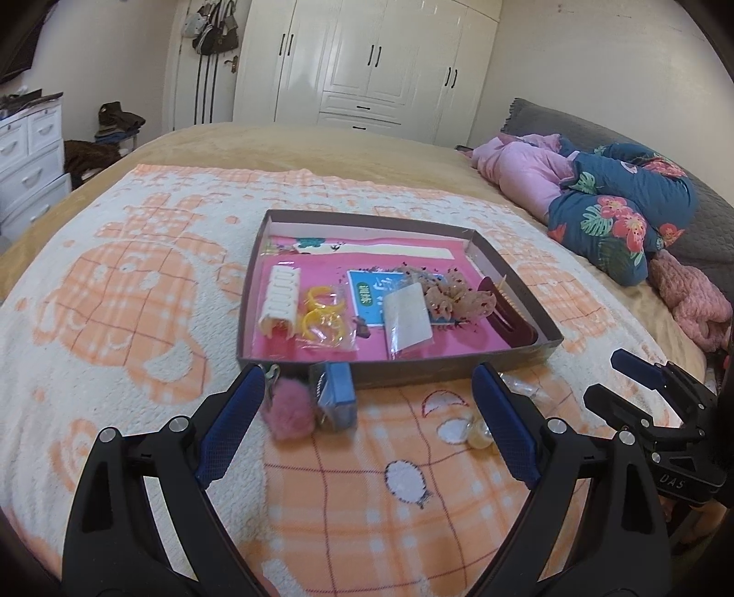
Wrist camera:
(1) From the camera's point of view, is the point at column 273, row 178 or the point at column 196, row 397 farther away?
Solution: the point at column 273, row 178
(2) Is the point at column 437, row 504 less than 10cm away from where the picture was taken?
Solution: no
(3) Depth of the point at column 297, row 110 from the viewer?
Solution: about 210.4cm
